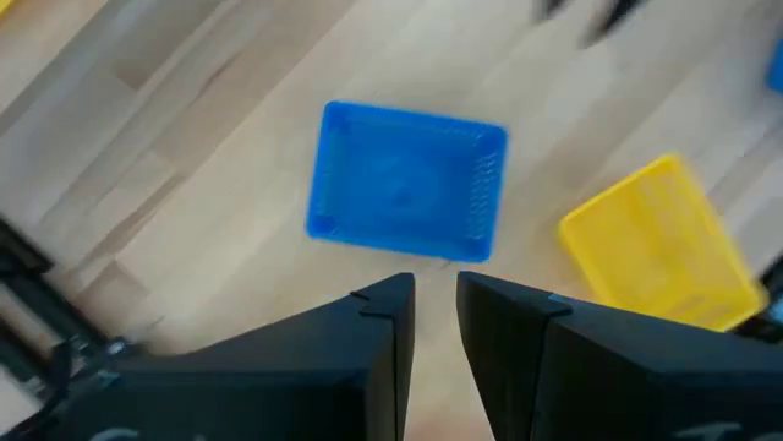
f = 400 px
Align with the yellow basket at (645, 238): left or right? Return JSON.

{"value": "right"}

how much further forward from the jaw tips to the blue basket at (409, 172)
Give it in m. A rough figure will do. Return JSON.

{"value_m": 0.28}

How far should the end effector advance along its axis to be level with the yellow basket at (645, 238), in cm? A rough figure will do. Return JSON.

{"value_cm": 27}

